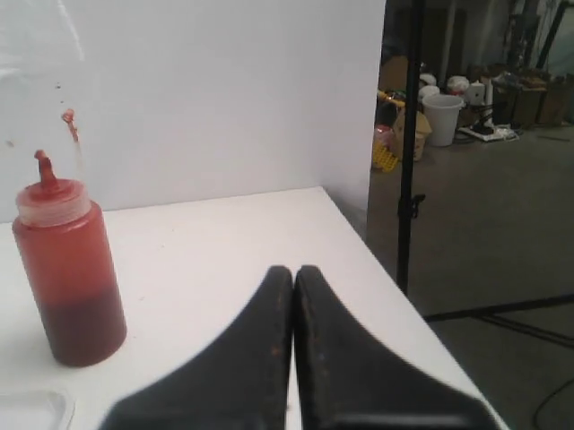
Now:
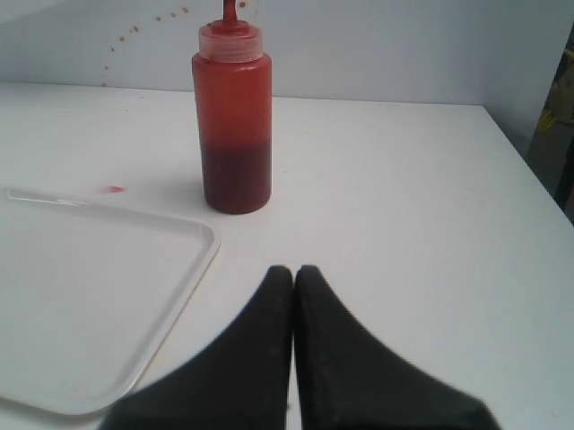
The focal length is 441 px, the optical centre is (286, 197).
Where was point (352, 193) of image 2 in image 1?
[212, 308]
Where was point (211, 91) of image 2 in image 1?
[38, 256]
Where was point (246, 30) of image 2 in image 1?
[67, 191]
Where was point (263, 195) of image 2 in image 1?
[118, 337]
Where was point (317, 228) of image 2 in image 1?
[180, 359]
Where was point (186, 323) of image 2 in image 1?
out of view
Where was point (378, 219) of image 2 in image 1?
hidden
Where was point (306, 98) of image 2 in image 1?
[159, 205]
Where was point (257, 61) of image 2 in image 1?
[85, 217]
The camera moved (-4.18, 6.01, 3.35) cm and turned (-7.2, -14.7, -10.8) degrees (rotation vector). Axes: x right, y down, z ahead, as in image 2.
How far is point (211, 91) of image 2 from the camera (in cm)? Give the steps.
Match in image 1: (38, 256)
Lens distortion: small
Without the rotation = (38, 256) rotated by (7.2, 14.7, 10.8) degrees = (170, 165)
Disparity in y = 165 - 91 = 74 px
Pixels from centre = 165 - 197 = -32 px
Depth = (focal length * move down - pixels from centre * move ahead) / disparity = (441 * 6.01 - (-32) * 3.35) / 74 = (2650.41 - (-107.2)) / 74 = 2757.61 / 74 = 37.3 cm
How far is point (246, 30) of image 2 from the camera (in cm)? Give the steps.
Match in image 1: (67, 191)
Lens distortion: small
Without the rotation = (67, 191) rotated by (7.2, 14.7, 10.8) degrees = (202, 110)
Disparity in y = 110 - 30 = 80 px
Pixels from centre = 110 - 197 = -87 px
Depth = (focal length * move down - pixels from centre * move ahead) / disparity = (441 * 6.01 - (-87) * 3.35) / 80 = (2650.41 - (-291.45)) / 80 = 2941.86 / 80 = 36.8 cm
